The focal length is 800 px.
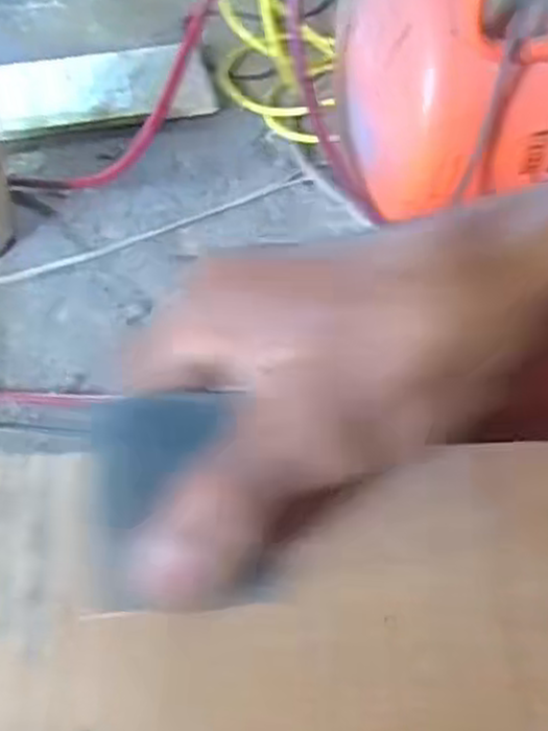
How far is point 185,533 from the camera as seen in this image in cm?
17.3

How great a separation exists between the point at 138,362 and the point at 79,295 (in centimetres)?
11.5

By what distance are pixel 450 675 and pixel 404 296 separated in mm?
83

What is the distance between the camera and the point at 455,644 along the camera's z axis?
17.6 centimetres

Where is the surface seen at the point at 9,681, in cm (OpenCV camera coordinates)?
(-5.7, 6.8, 16.5)

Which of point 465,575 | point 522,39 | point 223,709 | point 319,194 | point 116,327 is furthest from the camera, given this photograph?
point 319,194

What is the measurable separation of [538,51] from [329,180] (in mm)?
378

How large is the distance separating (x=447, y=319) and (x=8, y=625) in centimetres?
11.8

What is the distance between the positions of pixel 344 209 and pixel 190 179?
205mm

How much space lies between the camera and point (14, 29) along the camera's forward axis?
1298 millimetres

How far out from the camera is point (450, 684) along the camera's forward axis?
17.1cm

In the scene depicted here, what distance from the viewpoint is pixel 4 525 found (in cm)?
18.8

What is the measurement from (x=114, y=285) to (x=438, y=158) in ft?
1.270

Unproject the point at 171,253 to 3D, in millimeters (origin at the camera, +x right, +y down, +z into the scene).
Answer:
(-125, -133, 982)

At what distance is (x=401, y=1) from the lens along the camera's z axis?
71.4cm

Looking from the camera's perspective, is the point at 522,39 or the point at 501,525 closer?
the point at 501,525

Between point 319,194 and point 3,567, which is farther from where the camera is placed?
point 319,194

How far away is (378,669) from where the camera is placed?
172 millimetres

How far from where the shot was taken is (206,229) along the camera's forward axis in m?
1.018

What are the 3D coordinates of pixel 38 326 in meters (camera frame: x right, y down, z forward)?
(-0.268, -0.043, 0.904)

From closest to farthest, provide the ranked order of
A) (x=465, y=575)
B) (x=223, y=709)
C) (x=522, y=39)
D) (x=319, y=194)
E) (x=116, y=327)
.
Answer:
(x=223, y=709) < (x=465, y=575) < (x=522, y=39) < (x=116, y=327) < (x=319, y=194)

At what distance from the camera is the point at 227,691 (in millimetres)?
167

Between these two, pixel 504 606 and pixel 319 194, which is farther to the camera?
pixel 319 194
